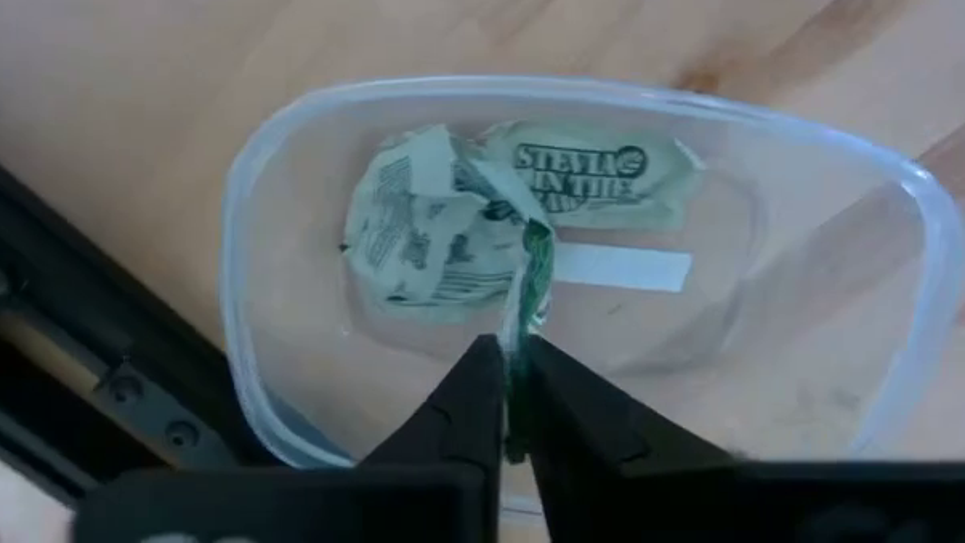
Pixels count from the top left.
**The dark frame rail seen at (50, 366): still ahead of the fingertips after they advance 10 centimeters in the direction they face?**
no

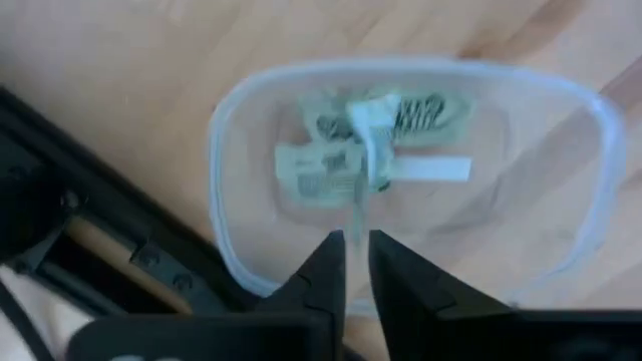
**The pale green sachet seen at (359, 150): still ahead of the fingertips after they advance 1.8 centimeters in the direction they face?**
yes

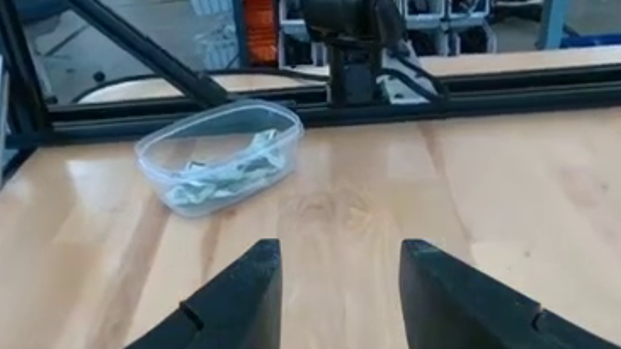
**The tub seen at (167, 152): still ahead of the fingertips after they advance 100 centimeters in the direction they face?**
no

